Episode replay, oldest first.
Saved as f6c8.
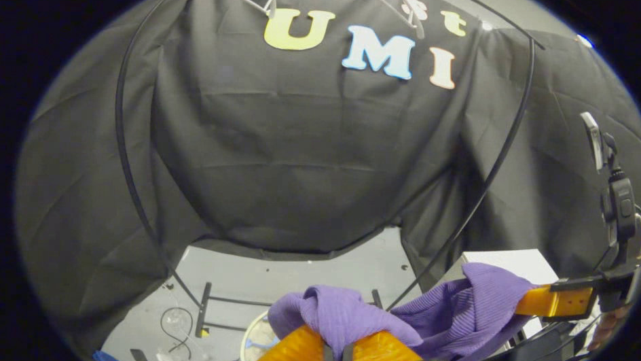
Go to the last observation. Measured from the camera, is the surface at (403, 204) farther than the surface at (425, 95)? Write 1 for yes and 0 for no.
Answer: 1
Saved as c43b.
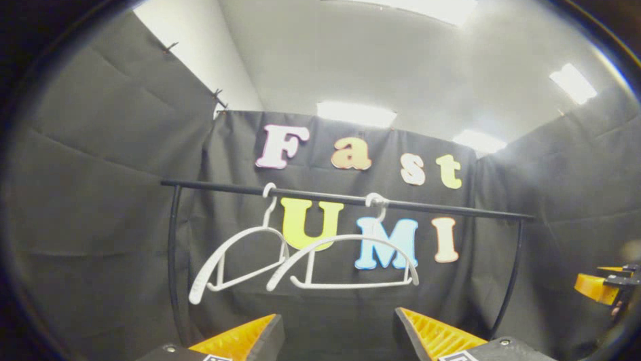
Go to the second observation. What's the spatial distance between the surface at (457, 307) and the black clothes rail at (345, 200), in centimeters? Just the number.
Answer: 116.4
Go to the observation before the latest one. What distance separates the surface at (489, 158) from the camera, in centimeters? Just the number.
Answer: 82.2
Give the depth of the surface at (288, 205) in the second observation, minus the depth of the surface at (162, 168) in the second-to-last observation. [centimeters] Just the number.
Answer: 31.4
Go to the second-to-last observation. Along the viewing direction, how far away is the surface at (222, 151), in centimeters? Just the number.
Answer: 88.0
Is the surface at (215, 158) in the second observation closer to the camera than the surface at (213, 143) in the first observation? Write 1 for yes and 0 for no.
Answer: 0
